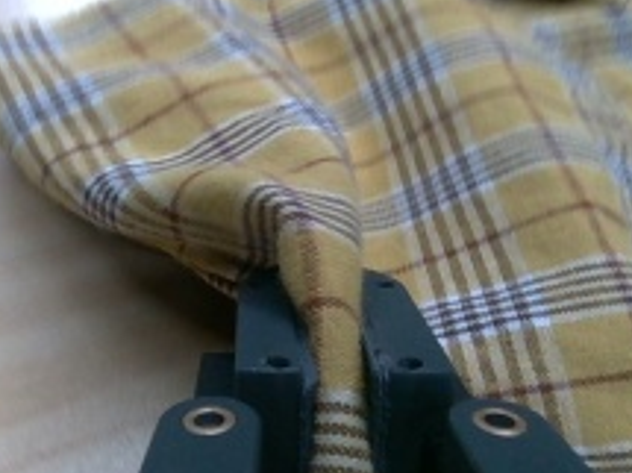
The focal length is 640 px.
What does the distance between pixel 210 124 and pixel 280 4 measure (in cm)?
6.5

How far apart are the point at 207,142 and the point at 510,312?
6.7 centimetres

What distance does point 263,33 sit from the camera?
6.98 inches

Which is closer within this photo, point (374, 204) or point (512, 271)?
point (512, 271)

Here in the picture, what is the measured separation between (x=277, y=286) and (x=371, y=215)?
42 millimetres

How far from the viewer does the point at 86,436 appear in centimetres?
11.3

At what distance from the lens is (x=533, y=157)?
0.115 m

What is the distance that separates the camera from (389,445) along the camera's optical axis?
0.078m

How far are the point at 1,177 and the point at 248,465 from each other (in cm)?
12.2

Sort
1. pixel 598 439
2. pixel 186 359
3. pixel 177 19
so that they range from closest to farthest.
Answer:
1. pixel 598 439
2. pixel 186 359
3. pixel 177 19

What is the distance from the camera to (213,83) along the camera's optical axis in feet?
0.485

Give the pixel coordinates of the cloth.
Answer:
(321, 242)

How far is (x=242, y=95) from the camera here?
5.64 inches

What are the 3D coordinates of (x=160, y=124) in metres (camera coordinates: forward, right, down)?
(0.134, -0.033, -0.023)

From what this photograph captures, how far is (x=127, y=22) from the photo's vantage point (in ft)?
0.551

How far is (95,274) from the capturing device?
137 mm

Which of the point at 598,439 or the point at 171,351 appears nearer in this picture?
the point at 598,439

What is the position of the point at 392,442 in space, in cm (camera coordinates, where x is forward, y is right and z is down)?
(7.8, 0.9, 2.5)
